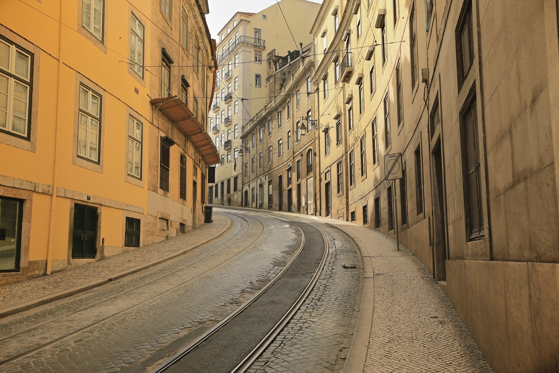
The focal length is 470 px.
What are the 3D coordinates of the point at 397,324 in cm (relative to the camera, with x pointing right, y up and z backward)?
(181, -213, -729)

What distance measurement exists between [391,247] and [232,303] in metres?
7.78

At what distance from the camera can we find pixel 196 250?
16594 mm

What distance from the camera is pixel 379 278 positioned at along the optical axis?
10.9m

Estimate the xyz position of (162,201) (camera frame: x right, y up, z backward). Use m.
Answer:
(-4.64, -0.60, -18.75)

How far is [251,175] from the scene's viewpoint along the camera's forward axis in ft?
173

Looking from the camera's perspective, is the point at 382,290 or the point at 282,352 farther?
the point at 382,290

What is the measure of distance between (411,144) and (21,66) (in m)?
10.3

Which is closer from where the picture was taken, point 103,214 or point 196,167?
point 103,214

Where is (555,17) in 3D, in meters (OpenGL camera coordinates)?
(2.09, 1.28, -3.57)

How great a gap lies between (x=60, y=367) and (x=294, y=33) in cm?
5524

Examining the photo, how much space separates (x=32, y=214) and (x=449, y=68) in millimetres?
9272

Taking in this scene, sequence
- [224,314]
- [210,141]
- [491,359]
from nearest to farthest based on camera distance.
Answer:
[491,359] < [224,314] < [210,141]

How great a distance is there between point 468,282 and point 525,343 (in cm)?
244

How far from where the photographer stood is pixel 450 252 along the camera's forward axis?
346 inches

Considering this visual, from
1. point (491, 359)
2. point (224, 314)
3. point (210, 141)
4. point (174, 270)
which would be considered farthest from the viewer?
point (210, 141)

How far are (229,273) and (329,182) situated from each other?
2156 centimetres

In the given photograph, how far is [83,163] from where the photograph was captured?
12852 mm

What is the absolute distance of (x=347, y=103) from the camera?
29.0 meters

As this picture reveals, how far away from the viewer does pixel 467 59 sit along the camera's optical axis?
721 centimetres

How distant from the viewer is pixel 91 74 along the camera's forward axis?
13.4 m

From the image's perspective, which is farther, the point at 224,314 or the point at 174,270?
the point at 174,270

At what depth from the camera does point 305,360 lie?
598cm
